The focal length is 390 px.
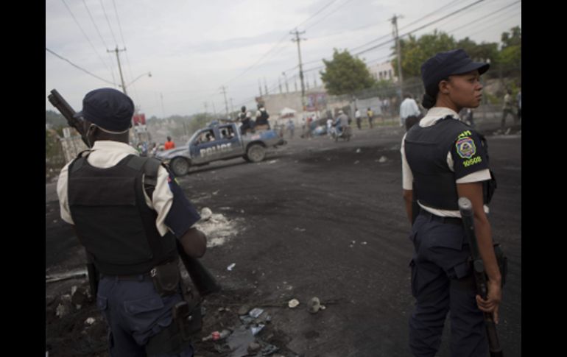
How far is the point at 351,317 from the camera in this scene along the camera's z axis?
3494 mm

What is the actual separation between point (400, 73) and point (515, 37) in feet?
56.6

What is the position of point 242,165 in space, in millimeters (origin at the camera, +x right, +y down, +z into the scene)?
(-1693, -519, 16078)

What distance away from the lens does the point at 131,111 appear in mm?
2184

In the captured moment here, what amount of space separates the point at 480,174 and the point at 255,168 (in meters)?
12.6

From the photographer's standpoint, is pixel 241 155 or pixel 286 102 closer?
pixel 241 155

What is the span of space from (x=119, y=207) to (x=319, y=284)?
108 inches

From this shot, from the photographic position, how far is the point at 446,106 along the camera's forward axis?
7.40ft

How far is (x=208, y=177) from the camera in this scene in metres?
14.1

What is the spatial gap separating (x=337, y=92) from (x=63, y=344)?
44.3 meters

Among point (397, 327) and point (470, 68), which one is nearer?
point (470, 68)

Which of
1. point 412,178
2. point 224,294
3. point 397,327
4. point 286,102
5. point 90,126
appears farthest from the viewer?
point 286,102

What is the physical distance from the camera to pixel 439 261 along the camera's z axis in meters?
2.18

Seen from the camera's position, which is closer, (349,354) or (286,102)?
(349,354)

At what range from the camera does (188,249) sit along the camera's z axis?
2070mm

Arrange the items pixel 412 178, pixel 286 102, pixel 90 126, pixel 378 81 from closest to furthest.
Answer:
pixel 90 126
pixel 412 178
pixel 378 81
pixel 286 102

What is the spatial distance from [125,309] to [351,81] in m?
44.9

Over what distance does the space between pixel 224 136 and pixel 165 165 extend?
14.1 m

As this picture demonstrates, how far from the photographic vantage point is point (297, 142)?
26.9m

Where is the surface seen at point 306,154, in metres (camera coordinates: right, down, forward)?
(1.02, -1.07, 17.12)

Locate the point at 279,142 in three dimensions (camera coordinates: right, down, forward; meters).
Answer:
(-0.18, -1.56, 16.80)

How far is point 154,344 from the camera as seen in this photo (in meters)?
2.04

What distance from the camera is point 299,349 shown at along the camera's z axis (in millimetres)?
3131
